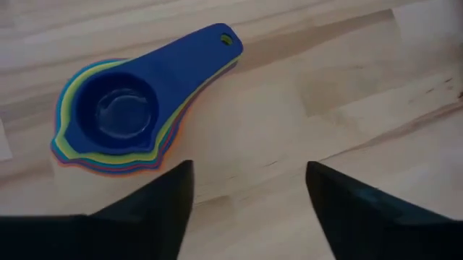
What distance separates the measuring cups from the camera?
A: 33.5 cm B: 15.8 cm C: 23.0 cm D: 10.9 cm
B: 15.8 cm
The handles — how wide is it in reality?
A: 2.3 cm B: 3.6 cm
B: 3.6 cm
